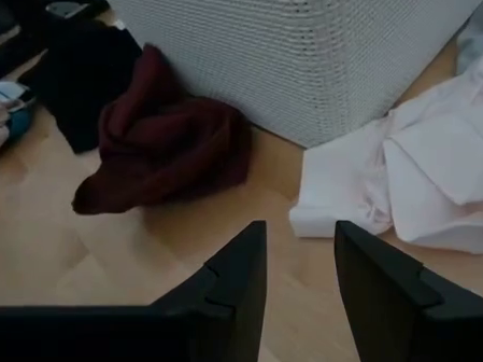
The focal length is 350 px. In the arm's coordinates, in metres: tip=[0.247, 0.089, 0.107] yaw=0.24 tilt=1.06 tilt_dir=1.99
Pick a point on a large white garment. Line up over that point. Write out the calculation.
Large white garment: at (462, 169)
Spot straight below the gripper: (347, 331)
Error right in the picture ~ 0.083 m
Error up in the picture ~ 0.079 m
Picture right, in the arm's axes = (cos(yaw), sin(yaw)) = (cos(0.24), sin(0.24)) = (0.971, 0.238)
Picture up, in the arm's axes = (-sin(yaw), cos(yaw)) = (-0.238, 0.971)
Move = error right * picture right + error up * picture up = 0.083 * (0.971, 0.238) + 0.079 * (-0.238, 0.971) = (0.062, 0.096) m
Goal = tip + move = (0.247, 0.089) + (0.062, 0.096) = (0.309, 0.185) m
Distance to move = sqrt(0.062**2 + 0.096**2) = 0.114 m
Already lined up (within 0.02 m)? 0.114 >= 0.02, so no
